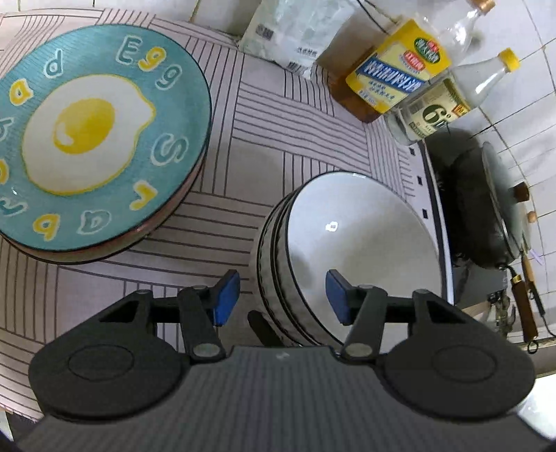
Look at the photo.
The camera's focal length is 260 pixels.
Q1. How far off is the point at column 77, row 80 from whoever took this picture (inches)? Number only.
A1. 5.7

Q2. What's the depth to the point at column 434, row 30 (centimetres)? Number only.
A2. 19.1

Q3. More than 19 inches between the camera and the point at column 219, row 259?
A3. No

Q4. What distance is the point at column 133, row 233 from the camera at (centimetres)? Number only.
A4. 13.1

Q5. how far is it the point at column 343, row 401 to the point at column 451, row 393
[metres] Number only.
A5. 0.025

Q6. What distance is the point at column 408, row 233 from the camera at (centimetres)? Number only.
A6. 16.5

